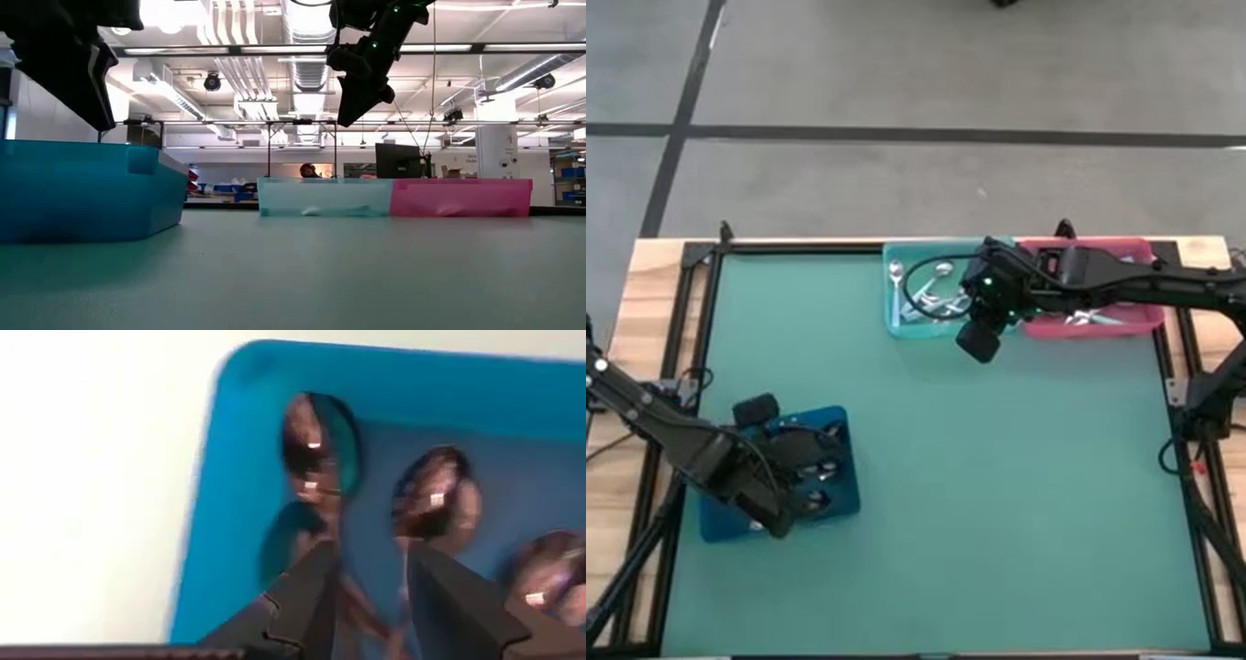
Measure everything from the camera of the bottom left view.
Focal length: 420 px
So how far away from us is the blue bin at (208, 481) in this picture?
176 mm.
Along the viewing direction, how far away is point (270, 355)?
175 mm.
Estimate, in the real 3D scene, the distance from the blue bin at (208, 481) to point (244, 441).
28 mm.
